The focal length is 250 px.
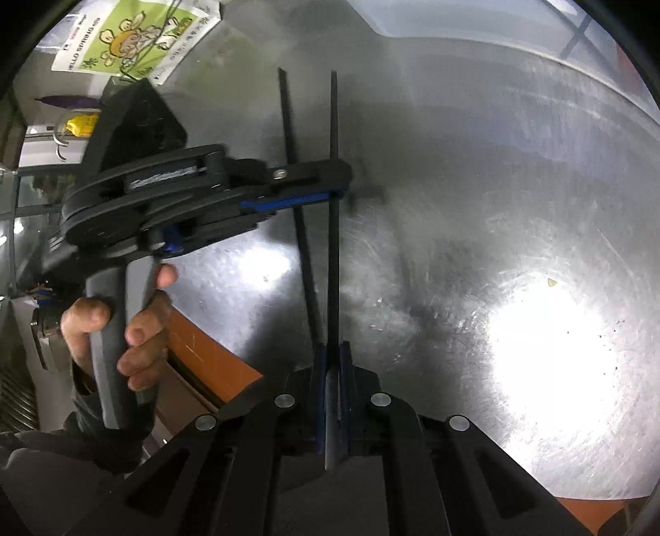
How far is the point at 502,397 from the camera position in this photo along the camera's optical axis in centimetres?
16.4

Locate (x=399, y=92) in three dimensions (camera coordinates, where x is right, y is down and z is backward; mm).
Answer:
(63, -172, -168)

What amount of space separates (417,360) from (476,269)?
0.300 ft

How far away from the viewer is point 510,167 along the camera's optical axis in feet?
0.453

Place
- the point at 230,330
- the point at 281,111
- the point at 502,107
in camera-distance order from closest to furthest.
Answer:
the point at 502,107 < the point at 281,111 < the point at 230,330

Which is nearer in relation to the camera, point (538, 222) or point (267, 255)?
point (538, 222)

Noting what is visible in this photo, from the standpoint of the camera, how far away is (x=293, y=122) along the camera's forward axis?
226 millimetres

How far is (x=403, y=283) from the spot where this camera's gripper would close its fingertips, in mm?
101

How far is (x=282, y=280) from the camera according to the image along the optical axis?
26.2 cm

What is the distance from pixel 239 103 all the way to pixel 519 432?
49.9cm

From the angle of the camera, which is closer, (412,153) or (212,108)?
(412,153)

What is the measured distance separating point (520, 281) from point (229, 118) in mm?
383

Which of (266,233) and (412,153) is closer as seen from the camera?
(412,153)

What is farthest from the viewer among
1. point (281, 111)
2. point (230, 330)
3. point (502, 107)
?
point (230, 330)

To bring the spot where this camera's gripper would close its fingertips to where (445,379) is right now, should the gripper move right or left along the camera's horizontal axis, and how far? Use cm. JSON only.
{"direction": "right", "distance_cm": 10.0}

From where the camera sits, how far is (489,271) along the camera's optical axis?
16.3 centimetres

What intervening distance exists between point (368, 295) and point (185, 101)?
1.629ft

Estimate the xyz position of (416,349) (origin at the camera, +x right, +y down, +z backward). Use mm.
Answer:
(75, 53, -202)

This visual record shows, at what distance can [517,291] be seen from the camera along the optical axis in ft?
0.500

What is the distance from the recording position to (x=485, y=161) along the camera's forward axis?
0.486 feet

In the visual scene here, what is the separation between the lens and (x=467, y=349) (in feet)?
0.586

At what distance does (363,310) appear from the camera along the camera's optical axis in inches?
8.74

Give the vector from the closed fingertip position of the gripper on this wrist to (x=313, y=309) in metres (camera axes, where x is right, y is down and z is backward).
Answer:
(-0.016, -0.015, -0.117)

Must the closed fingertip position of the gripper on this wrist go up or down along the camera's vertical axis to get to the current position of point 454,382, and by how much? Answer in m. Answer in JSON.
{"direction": "down", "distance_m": 0.045}

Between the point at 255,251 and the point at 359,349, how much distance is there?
0.510 ft

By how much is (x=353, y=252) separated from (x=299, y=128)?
0.144 metres

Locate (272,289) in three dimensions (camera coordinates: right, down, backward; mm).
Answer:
(-61, 2, -272)
